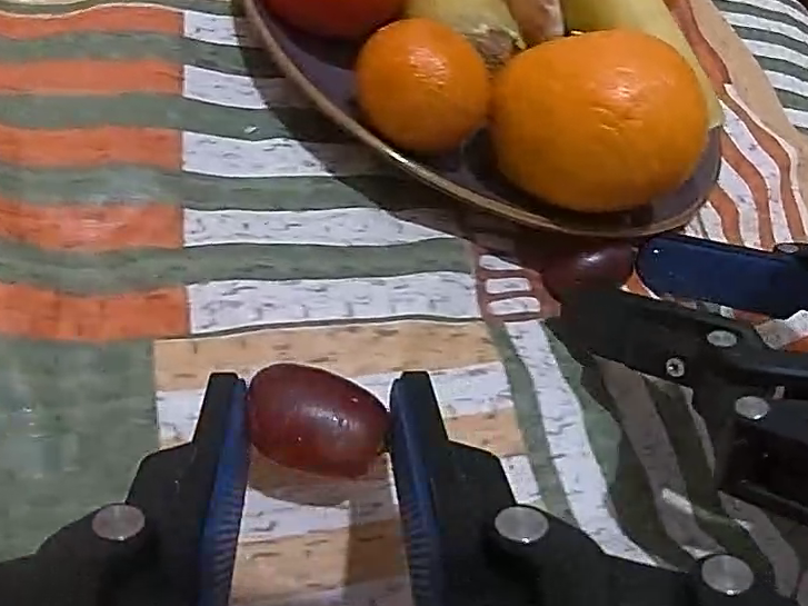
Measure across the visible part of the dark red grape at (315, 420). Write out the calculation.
Real size ~ 1.8 cm
Edge pixels: (304, 472), (327, 370)
Apparent size = sqrt((327 - 304)**2 + (472 - 370)**2) = 105 px
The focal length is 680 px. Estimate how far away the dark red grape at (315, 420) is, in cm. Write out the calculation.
Depth = focal length * real size / apparent size = 680 * 1.8 / 105 = 11.7 cm
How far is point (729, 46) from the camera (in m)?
0.311
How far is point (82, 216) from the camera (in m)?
0.165
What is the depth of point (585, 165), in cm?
16.3
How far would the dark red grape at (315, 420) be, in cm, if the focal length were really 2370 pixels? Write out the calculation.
Depth = focal length * real size / apparent size = 2370 * 1.8 / 105 = 40.6 cm
